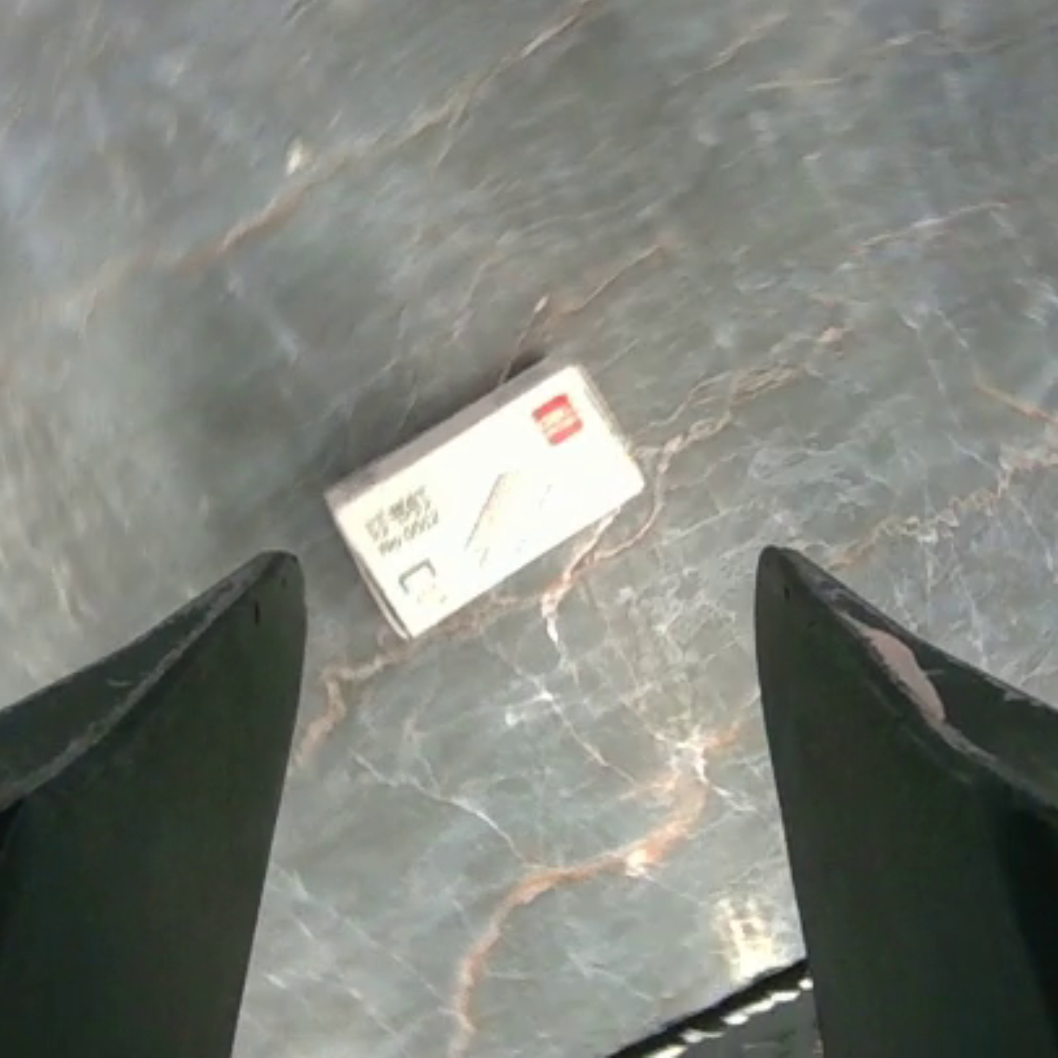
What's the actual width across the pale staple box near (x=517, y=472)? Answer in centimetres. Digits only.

3.2

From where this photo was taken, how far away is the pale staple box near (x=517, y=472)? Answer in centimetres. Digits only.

21.8

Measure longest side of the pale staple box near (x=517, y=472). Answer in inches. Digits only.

2.2

